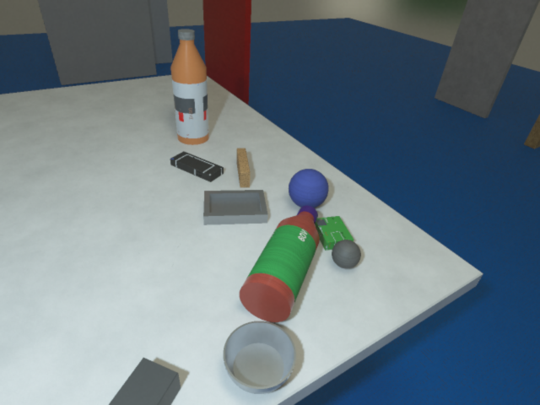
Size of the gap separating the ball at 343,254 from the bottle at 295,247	2.0 cm
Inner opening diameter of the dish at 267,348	6.9 cm
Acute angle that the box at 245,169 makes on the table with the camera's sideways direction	82 degrees
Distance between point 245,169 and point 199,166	9.2 cm
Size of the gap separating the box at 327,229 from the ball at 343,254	1.0 cm
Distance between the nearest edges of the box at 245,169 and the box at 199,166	2.7 cm
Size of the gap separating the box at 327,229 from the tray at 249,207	7.2 cm
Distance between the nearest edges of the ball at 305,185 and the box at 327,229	2.6 cm
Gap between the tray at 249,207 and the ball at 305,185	4.1 cm
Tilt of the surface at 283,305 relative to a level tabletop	90 degrees
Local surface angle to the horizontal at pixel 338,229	0 degrees
